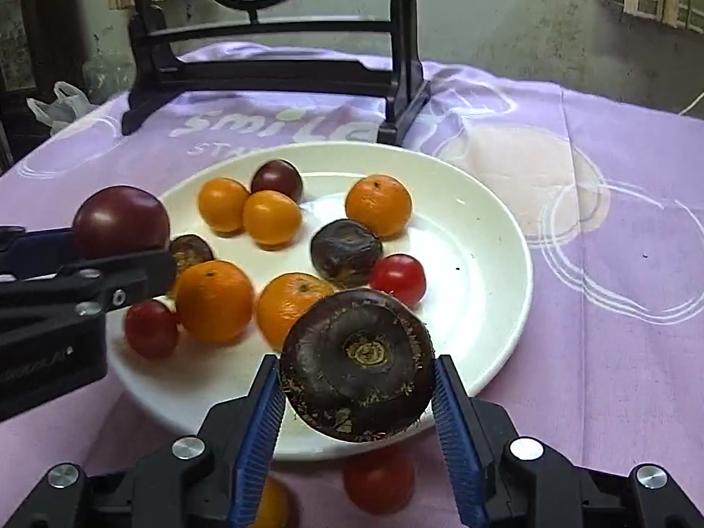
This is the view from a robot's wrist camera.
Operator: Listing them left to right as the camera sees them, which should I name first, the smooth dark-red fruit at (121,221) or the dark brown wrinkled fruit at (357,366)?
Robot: The smooth dark-red fruit.
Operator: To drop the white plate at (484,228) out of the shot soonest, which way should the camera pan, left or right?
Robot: Left.
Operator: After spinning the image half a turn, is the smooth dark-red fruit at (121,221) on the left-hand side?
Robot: No.
